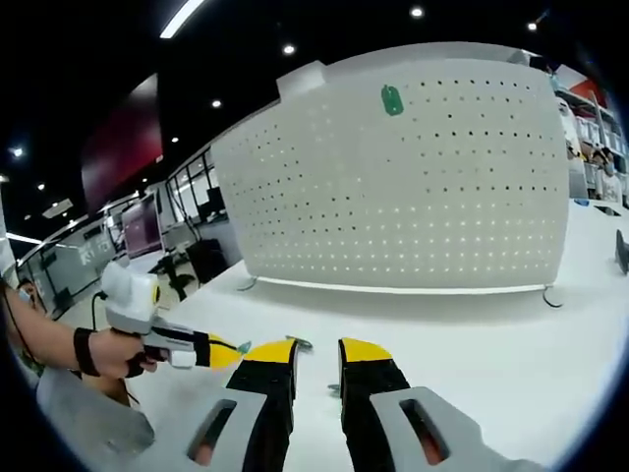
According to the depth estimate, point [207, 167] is 457.3 cm from the camera.
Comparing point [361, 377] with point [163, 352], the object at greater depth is point [163, 352].
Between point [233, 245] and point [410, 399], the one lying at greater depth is point [233, 245].
